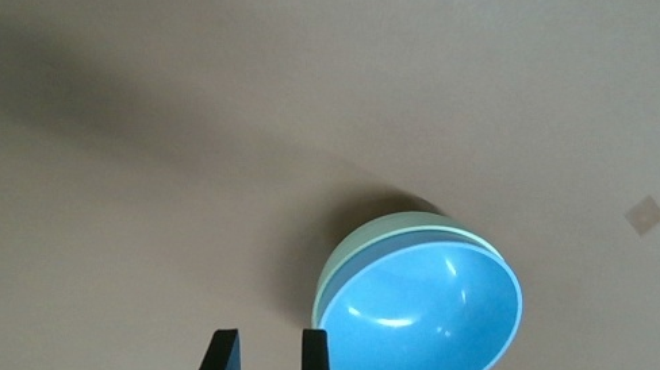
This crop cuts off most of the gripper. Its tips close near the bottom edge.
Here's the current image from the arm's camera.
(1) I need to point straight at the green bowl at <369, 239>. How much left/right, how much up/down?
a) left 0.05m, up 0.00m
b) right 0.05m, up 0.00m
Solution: b)
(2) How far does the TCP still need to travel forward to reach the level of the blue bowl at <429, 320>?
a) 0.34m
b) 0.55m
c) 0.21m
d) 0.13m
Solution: c)
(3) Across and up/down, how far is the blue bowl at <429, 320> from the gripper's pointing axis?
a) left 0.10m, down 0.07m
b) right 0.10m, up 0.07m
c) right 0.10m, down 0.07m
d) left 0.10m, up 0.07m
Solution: c)
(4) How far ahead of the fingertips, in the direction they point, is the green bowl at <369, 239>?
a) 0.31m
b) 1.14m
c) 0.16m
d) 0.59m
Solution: c)
